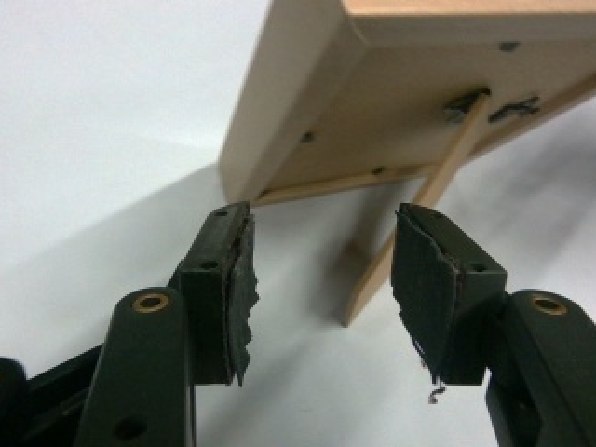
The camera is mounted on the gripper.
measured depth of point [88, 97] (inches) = 8
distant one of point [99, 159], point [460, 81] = point [99, 159]
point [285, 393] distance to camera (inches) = 5
